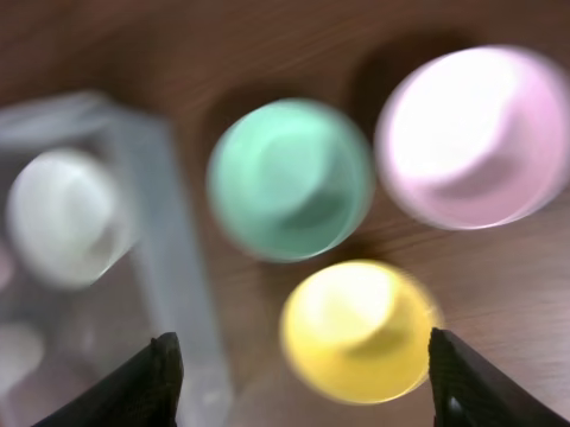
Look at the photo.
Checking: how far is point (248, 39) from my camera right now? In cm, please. It's 33.0 cm away.
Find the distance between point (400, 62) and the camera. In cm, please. About 30.0 cm.
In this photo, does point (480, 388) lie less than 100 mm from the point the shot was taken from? Yes
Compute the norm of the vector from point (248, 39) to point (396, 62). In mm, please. Looks like 126 mm.
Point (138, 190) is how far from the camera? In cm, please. Approximately 29.2 cm.
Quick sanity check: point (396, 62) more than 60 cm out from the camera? No
